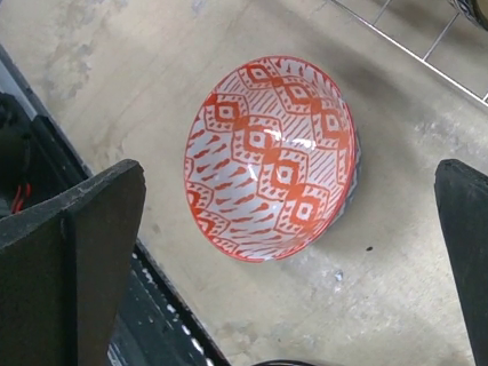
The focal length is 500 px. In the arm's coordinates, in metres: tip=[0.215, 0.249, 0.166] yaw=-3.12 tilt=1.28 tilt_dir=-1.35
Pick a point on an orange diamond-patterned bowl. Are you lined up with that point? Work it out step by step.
Orange diamond-patterned bowl: at (273, 150)
Where the gripper would land, going straight down: (450, 221)
Error right in the image ≈ -0.107 m
Error up in the image ≈ 0.052 m
Image right, in the arm's axes = (cos(yaw), sin(yaw)) = (cos(-3.12), sin(-3.12)) = (-1.000, -0.022)
Image up, in the arm's axes = (-sin(yaw), cos(yaw)) = (0.022, -1.000)
Move = error right × image right + error up × image up = -0.107 × (-1.000, -0.022) + 0.052 × (0.022, -1.000) = (0.108, -0.050) m
Goal = tip + move = (0.215, 0.249) + (0.108, -0.050) = (0.323, 0.199) m
Length of the move = √(0.108² + (-0.050)²) = 0.119 m
Lined up (within 0.02 m)? 0.119 ≥ 0.02, so no
